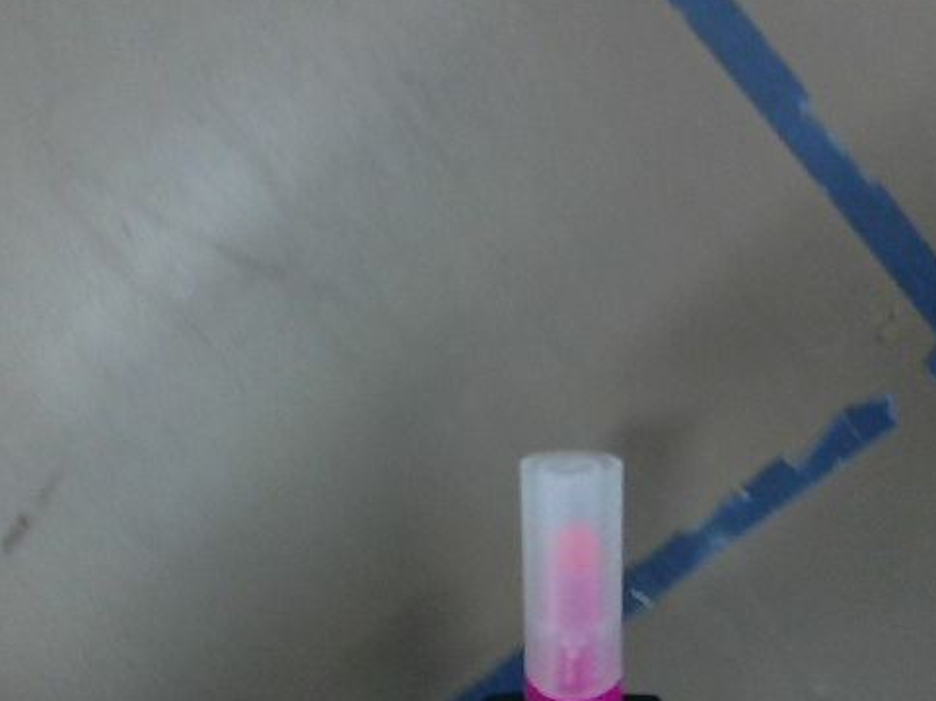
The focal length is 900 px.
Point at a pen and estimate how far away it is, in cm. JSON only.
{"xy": [571, 491], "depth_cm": 13.9}
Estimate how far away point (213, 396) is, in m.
0.208
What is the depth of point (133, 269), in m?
0.203
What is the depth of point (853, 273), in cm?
19.6
